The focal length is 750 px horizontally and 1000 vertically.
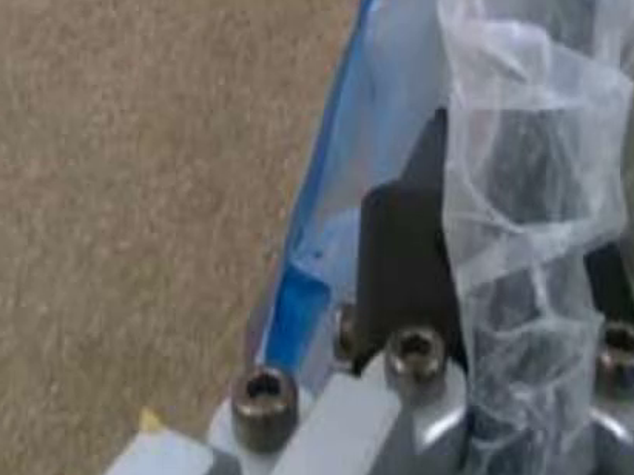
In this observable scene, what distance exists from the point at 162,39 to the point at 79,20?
0.041 m

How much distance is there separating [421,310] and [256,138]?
10.51 inches

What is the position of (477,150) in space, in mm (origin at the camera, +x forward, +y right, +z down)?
(104, 23, -9)

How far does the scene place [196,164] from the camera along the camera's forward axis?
1.190 feet

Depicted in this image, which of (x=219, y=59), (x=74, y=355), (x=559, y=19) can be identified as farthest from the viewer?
(x=219, y=59)

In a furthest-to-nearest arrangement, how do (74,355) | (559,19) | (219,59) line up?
(219,59)
(74,355)
(559,19)

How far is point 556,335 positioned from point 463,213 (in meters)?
0.018

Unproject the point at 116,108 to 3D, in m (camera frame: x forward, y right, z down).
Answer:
(0.368, -0.094, -0.047)

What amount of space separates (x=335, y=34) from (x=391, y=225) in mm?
274

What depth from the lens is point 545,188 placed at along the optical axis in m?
0.101

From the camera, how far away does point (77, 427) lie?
1.090 ft

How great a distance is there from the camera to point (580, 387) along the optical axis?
0.096 m

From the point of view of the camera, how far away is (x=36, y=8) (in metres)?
0.378

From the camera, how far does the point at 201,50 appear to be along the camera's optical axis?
377 mm

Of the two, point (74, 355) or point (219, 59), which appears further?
point (219, 59)

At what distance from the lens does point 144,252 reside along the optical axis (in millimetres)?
352

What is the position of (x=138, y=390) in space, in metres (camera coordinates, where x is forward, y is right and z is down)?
(0.337, -0.076, 0.049)

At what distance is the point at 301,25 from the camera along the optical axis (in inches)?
15.01

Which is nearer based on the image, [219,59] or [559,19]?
[559,19]

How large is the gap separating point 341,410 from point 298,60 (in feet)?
0.993

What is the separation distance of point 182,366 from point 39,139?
106mm

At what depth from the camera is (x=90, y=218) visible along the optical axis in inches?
13.97
